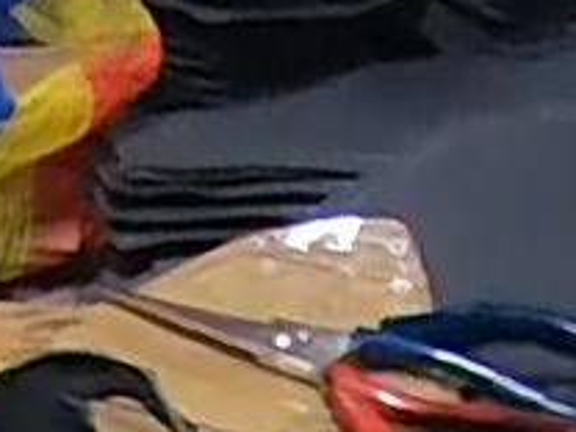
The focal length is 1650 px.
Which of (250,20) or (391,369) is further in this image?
(250,20)

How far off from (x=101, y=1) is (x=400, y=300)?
167 millimetres

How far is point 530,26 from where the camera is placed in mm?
724

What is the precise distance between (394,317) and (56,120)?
0.139m

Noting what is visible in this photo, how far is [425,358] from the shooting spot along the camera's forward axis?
1.830 feet

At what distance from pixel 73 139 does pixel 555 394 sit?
0.623 feet

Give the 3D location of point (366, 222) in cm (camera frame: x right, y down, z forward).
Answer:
(2.9, 0.2, 60.6)

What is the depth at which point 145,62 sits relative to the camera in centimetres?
63.0

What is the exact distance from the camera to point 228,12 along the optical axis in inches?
26.47

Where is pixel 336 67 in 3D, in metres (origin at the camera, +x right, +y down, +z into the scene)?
(0.020, -0.062, 0.688)

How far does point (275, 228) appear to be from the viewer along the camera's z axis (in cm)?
61.3

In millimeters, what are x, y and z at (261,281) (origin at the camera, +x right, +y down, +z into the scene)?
(-9, 23, 588)

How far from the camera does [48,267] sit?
605 mm

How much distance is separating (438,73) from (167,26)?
115 mm

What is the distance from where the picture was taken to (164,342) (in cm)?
56.1

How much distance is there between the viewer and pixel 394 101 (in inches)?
26.01

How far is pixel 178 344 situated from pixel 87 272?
6.2 cm

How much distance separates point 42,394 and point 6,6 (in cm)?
19.3

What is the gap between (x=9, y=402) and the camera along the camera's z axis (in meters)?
0.513

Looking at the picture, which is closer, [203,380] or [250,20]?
[203,380]
